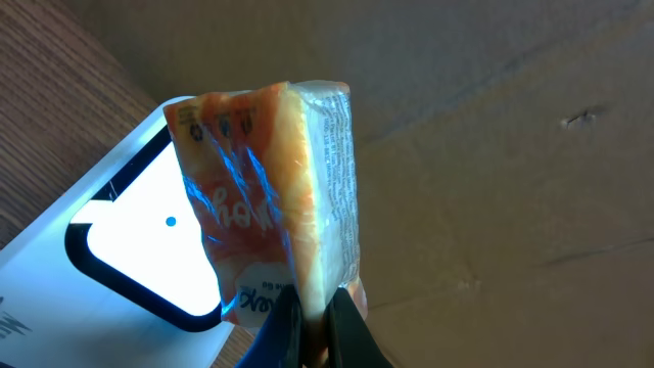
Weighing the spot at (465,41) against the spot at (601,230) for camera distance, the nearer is the spot at (465,41).
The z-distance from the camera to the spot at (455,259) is 24.3 centimeters.
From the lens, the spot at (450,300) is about 26.6 centimeters away.
